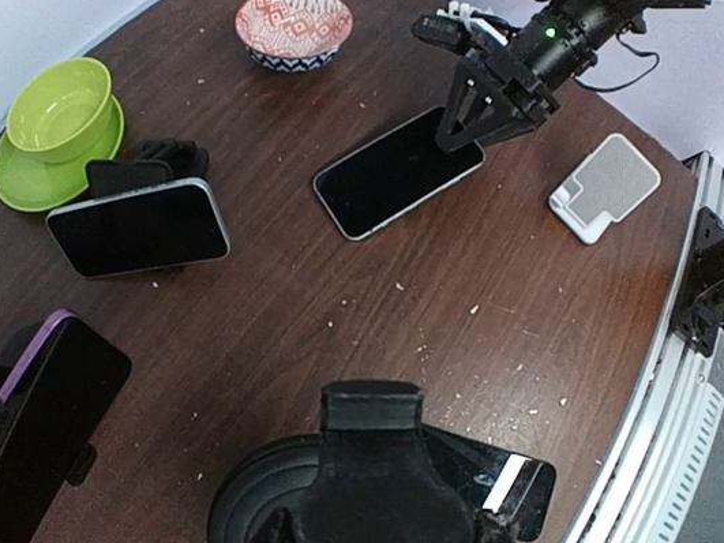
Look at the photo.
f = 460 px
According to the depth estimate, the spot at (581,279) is 42 centimetres from the camera.
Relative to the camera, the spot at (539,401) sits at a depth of 37 centimetres.
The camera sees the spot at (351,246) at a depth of 39 centimetres.
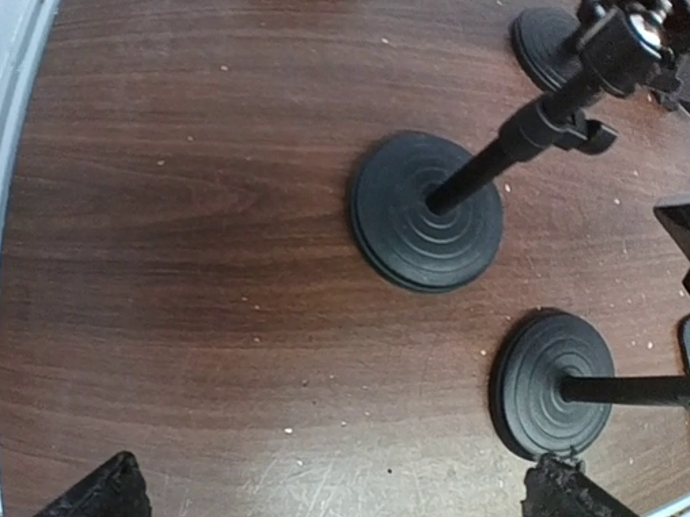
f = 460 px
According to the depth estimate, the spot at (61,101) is 27 centimetres from the camera.
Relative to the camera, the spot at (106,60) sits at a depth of 29 centimetres.
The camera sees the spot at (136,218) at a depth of 27 centimetres.
